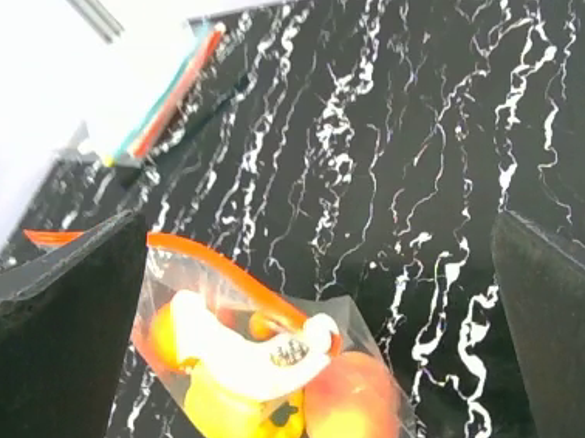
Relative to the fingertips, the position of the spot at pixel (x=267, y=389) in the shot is lower.
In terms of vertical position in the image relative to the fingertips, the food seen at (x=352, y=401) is further down.
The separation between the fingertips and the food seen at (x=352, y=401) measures 0.340 meters.
